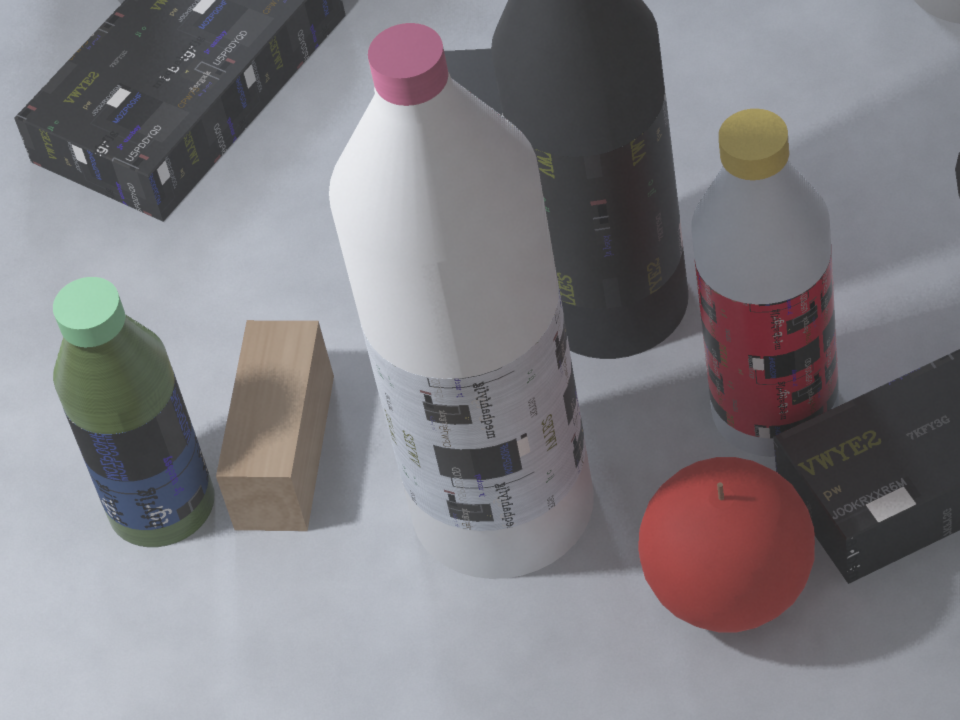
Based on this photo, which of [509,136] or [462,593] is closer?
[509,136]

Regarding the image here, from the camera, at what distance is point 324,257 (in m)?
1.49

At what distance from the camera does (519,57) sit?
1.28 metres

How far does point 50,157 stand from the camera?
5.049 ft

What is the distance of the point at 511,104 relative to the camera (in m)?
1.30

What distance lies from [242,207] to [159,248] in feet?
0.16

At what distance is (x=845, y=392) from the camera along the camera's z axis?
4.572 feet

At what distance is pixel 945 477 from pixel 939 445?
0.060ft

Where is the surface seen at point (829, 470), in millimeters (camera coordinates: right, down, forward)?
(160, 51, 1322)

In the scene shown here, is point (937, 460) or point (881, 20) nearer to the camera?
point (937, 460)

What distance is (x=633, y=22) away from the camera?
1278 mm

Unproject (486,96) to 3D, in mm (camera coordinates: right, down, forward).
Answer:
(3, -140, 1533)

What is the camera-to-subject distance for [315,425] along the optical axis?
4.594ft

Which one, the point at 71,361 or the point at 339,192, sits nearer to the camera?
the point at 339,192

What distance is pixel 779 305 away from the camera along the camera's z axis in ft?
4.22

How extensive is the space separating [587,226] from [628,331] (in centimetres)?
8.3

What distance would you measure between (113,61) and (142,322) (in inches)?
6.18
